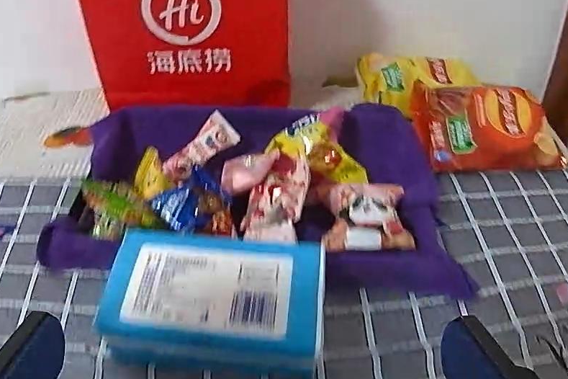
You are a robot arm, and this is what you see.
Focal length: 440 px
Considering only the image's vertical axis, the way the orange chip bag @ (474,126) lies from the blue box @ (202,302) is up.
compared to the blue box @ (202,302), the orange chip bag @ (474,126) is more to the right in this shot.
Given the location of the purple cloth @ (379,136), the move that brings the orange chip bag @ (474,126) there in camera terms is 0.110 metres to the left, 0.013 metres down and 0.020 metres forward.
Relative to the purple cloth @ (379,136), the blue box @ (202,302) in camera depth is closer.
